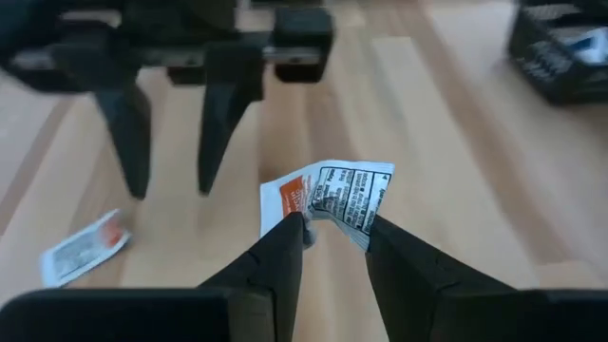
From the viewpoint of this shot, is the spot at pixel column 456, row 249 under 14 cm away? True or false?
false
